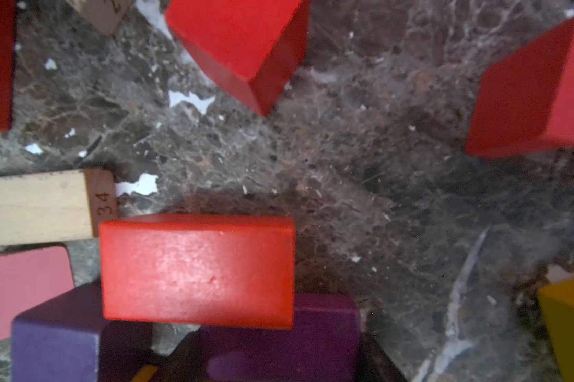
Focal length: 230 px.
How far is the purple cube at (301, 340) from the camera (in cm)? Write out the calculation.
True size ≈ 5.9 cm
Edge pixels: (202, 339), (359, 341)
Size in pixels = √((359 - 202)² + (341 - 339)²) = 157 px
Distance from the camera = focal length · true size / size in pixels = 230 · 5.9 / 157 = 8.6 cm
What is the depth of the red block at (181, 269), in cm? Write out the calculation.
True size ≈ 5.9 cm
Edge pixels: (101, 267), (294, 273)
Size in pixels = √((294 - 101)² + (273 - 267)²) = 193 px
Distance from the camera = focal length · true size / size in pixels = 230 · 5.9 / 193 = 7.0 cm
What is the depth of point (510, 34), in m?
0.083
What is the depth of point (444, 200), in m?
0.090
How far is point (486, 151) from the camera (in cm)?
7.9
